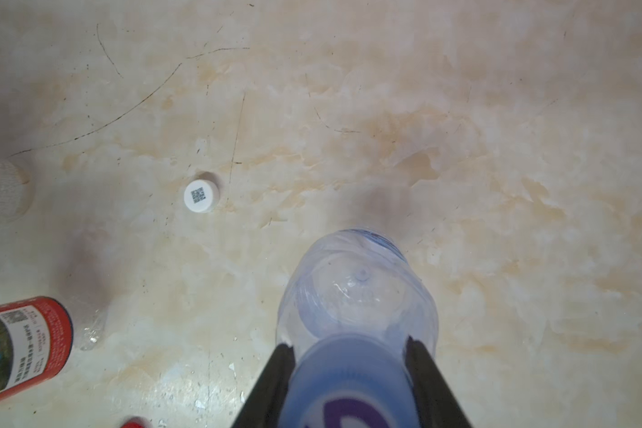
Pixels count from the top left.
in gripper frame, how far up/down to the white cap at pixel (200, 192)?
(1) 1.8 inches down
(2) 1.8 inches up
1
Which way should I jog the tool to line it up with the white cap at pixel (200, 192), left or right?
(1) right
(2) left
2
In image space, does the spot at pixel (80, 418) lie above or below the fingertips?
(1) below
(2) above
1
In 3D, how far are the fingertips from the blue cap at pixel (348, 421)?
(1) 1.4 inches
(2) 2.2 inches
1
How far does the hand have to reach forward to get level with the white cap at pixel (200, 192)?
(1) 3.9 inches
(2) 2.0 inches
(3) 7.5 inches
3
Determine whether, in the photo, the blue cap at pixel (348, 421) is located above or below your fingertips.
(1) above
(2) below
2
